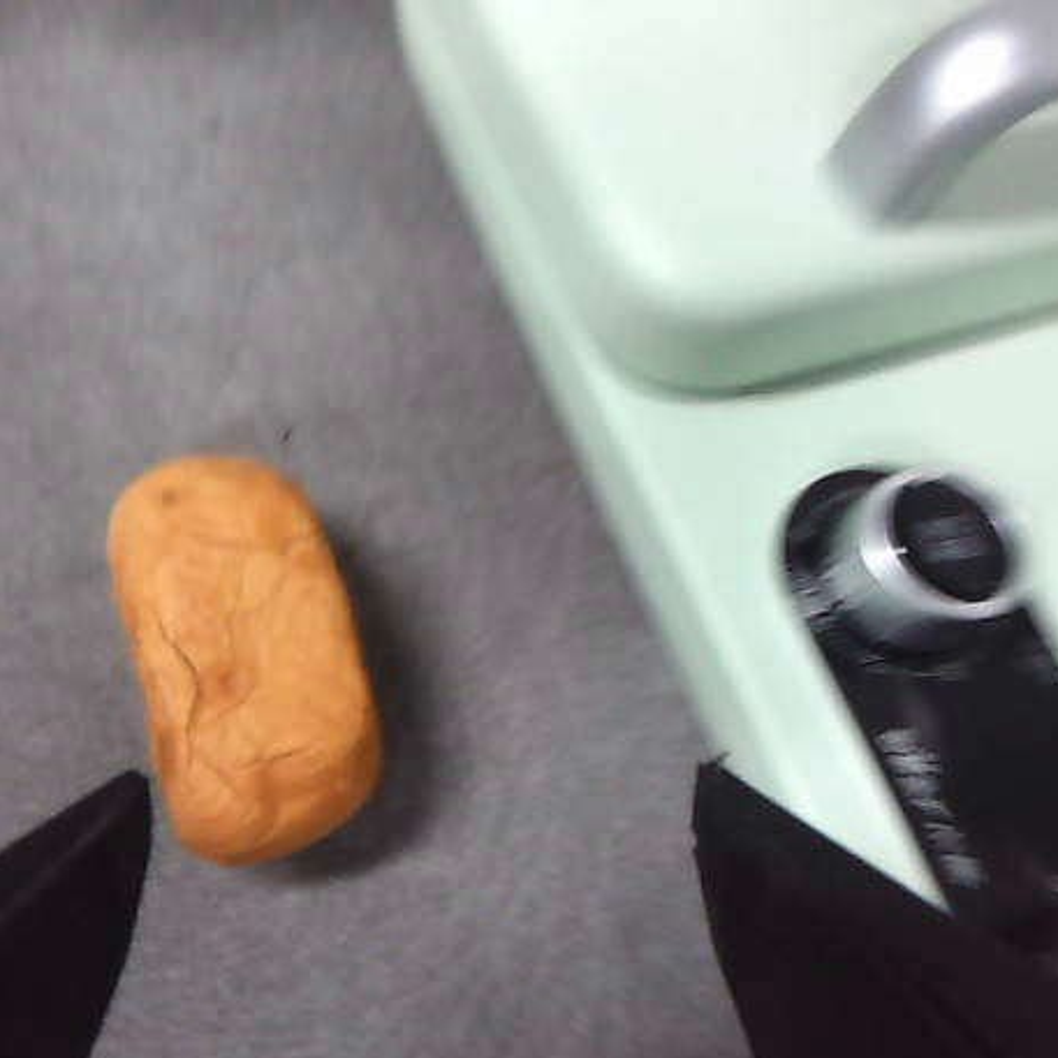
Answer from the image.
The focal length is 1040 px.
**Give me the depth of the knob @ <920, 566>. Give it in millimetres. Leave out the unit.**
198

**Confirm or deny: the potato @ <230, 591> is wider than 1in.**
Yep.

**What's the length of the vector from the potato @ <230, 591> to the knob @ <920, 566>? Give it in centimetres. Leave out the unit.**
13.5

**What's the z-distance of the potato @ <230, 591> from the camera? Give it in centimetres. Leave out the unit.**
21.5

